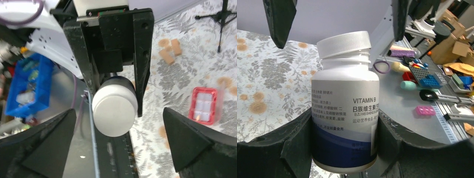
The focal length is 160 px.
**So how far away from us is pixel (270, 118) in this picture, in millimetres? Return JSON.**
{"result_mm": 446}

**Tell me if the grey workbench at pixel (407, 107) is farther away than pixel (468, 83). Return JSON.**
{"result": false}

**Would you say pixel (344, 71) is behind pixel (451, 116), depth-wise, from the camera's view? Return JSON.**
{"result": false}

